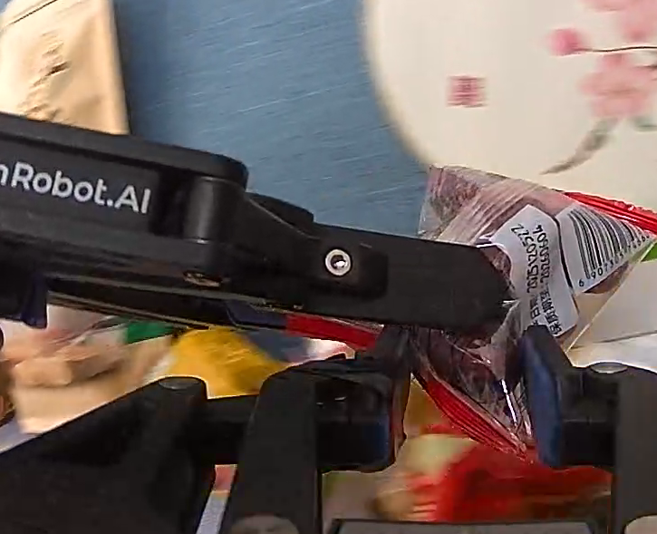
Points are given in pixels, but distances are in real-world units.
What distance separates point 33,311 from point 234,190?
0.074 metres

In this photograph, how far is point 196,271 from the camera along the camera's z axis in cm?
9.5

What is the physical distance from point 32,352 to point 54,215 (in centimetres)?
37.7

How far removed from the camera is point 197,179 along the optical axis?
0.094 m

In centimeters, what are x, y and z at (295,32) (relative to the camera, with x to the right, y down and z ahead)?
(-2.1, -12.9, 36.2)

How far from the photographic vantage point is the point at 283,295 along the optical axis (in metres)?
0.117

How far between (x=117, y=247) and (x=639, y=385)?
75 millimetres

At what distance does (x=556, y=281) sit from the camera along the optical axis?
13.6cm

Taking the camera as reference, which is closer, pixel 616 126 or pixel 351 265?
pixel 351 265

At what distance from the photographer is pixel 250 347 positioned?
1.240ft

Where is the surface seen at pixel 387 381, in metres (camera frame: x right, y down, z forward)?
(0.008, 0.017, 0.101)

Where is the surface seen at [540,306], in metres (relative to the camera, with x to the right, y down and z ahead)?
(0.044, 0.009, 0.135)

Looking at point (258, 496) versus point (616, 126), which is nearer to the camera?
point (258, 496)

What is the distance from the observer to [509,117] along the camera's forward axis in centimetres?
31.0

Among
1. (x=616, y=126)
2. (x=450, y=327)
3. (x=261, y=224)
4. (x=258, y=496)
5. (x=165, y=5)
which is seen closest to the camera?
(x=258, y=496)

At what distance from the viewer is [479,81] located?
30.9cm

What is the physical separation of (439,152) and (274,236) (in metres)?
0.241

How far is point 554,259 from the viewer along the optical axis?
0.446 feet

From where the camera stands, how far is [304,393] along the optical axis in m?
0.091

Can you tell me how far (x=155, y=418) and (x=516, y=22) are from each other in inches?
10.47

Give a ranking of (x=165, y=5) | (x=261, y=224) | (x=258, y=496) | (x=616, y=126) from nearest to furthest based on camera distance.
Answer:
(x=258, y=496), (x=261, y=224), (x=616, y=126), (x=165, y=5)

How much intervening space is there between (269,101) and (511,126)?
0.142 metres

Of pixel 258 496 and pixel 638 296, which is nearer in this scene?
pixel 258 496
